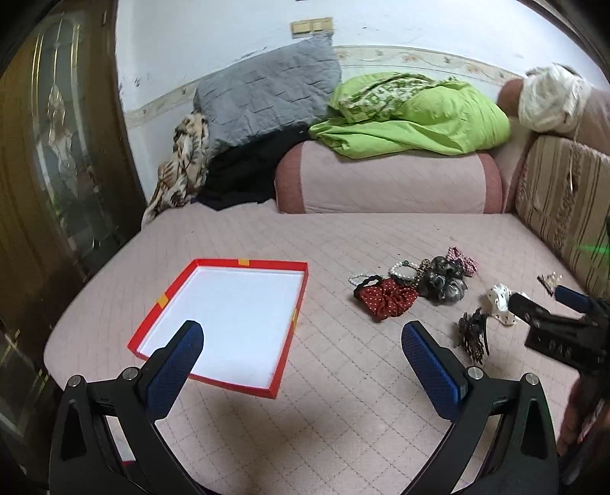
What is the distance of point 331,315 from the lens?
369mm

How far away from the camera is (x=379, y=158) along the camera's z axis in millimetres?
651

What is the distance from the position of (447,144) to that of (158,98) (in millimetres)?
1315

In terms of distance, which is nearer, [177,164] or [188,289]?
[188,289]

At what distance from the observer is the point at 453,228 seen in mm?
548

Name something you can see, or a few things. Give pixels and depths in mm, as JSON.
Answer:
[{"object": "green blanket", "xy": [411, 118], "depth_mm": 585}]

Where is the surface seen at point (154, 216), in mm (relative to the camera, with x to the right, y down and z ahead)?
(-648, -162, 859)

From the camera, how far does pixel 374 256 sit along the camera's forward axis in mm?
488

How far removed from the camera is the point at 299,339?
0.33 meters

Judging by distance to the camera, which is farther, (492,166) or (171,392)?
(492,166)

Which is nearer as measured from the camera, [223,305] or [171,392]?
[171,392]

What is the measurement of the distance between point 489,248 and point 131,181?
1543 mm

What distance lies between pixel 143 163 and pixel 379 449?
58.24 inches

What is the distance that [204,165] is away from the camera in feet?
2.69

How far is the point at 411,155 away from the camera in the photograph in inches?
24.93

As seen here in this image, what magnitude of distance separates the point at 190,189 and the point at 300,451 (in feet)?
3.07

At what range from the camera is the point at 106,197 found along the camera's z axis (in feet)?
2.75

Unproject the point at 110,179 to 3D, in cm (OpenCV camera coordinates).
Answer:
(-98.3, -38.0, 84.4)
